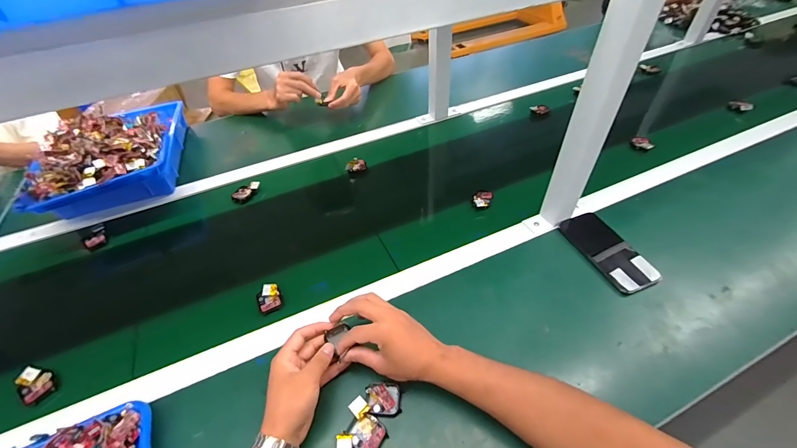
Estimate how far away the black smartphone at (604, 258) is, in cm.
58.6
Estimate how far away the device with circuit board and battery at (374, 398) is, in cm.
44.3
